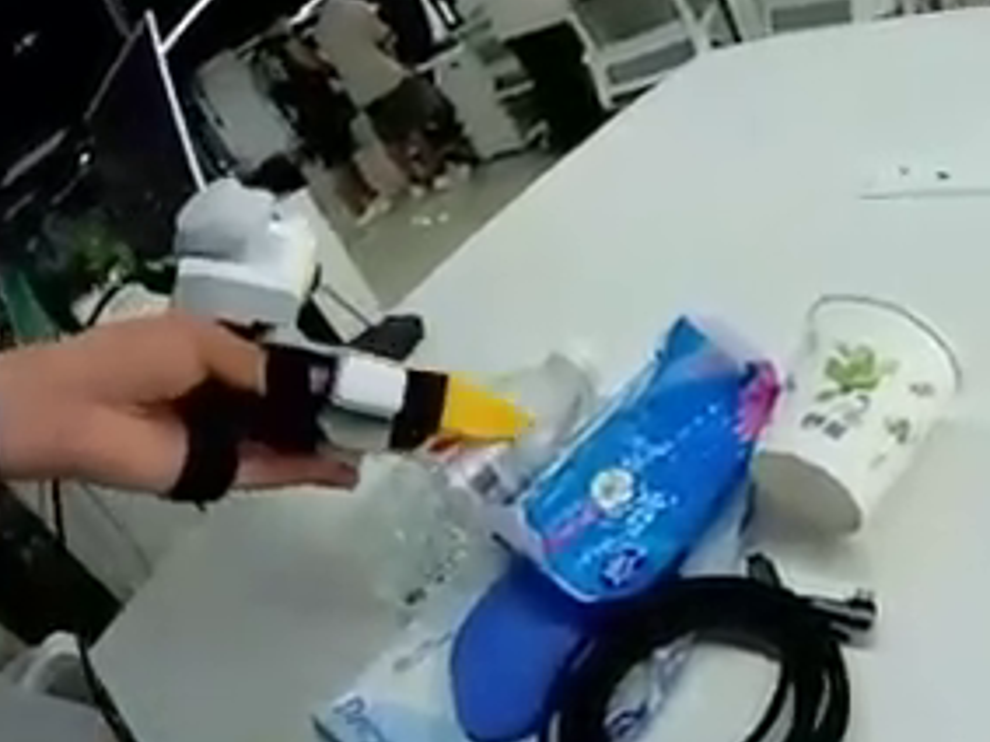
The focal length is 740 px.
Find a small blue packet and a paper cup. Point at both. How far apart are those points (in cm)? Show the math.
Small blue packet: at (634, 488), depth ~ 32.1 cm
Paper cup: at (876, 372), depth ~ 27.3 cm
Difference across the image ~ 10.3 cm
Depth difference = 32.1 - 27.3 = 4.8 cm
Total distance = sqrt(difference across the image**2 + depth difference**2) = sqrt(10.3**2 + 4.8**2) = 11.4 cm
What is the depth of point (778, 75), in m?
0.832
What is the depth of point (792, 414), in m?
0.278
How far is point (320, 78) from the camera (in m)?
3.862
